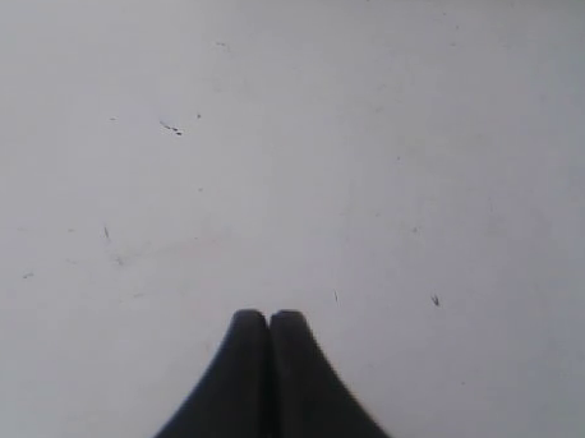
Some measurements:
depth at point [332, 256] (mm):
267
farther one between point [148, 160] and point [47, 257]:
point [148, 160]
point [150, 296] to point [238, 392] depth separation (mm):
157
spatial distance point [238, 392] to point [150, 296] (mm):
165
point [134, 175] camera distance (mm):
285
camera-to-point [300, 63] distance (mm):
355
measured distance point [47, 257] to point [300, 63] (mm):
180
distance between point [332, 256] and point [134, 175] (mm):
98
